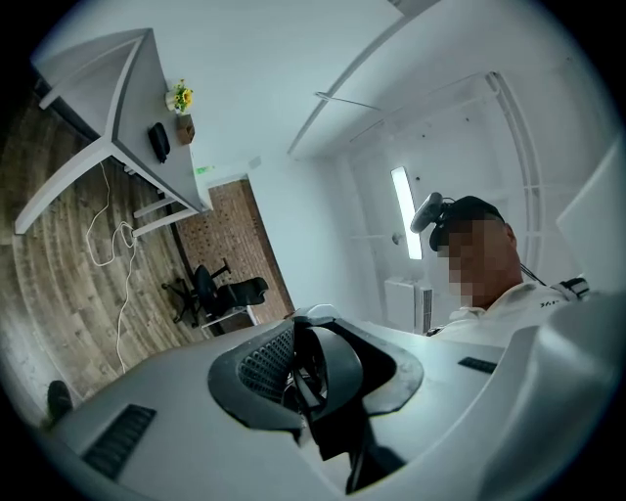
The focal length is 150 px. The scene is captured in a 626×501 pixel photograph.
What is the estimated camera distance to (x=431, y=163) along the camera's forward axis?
1460 mm

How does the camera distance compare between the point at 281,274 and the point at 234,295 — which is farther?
the point at 281,274

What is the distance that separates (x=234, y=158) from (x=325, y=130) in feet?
4.257

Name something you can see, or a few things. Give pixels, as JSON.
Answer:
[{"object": "distant white table", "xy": [127, 108]}, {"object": "flower pot", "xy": [181, 98]}]

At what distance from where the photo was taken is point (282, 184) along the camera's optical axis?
2305 millimetres

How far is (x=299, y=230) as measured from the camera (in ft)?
8.191

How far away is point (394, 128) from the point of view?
4.873 feet

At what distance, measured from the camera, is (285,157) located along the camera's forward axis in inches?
89.55

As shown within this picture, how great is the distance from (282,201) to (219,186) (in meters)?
1.059

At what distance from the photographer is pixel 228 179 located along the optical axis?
6.674ft

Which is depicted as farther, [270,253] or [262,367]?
[270,253]

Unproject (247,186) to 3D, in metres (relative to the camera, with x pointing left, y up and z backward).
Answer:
(1.073, 1.041, -2.234)

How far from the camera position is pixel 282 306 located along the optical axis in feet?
8.554

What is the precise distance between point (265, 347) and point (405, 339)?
0.253 feet

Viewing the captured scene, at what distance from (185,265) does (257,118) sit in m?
2.237

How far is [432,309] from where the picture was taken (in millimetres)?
1949

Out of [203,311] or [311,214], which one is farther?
[311,214]

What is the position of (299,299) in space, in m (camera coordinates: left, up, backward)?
(0.234, -0.922, -2.589)
